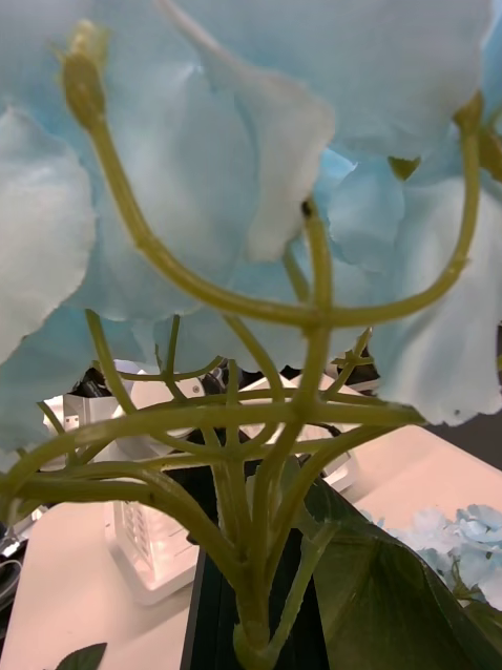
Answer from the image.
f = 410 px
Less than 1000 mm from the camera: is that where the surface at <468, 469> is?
Yes.
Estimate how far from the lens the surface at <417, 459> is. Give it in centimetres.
About 65.2 cm.
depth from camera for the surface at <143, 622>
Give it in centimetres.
Approximately 55.3 cm.
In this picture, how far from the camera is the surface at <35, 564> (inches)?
29.2 in from the camera.
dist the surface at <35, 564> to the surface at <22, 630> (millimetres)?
Estimated: 142 mm.
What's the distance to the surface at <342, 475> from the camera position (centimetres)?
I'd say 62.0 cm.
